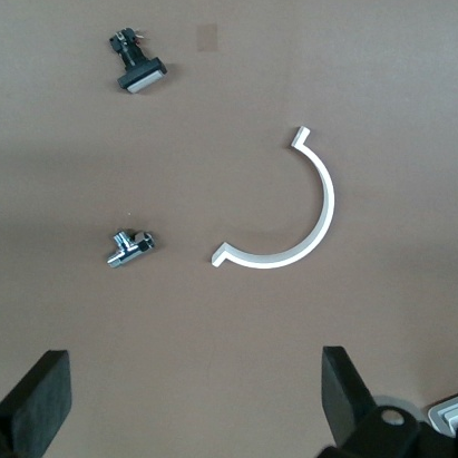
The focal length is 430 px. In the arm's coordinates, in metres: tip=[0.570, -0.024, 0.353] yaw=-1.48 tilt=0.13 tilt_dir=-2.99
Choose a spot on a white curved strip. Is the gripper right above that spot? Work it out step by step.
White curved strip: at (225, 252)
Spot straight below the gripper: (213, 181)
Offset right in the picture ≈ 0.013 m
Offset up in the picture ≈ -0.082 m
Picture right, in the arm's axes = (cos(yaw), sin(yaw)) = (cos(-1.48), sin(-1.48)) = (0.091, -0.996)
Picture up, in the arm's axes = (-sin(yaw), cos(yaw)) = (0.996, 0.091)
Move = offset right · picture right + offset up · picture up = 0.013 · (0.091, -0.996) + (-0.082) · (0.996, 0.091) = (-0.080, -0.020) m
Target = tip + move = (0.570, -0.024) + (-0.080, -0.020) = (0.490, -0.044) m
Length of the move = √((-0.080)² + (-0.020)²) = 0.082 m
Lined up (within 0.02 m)? 0.082 ≥ 0.02, so no
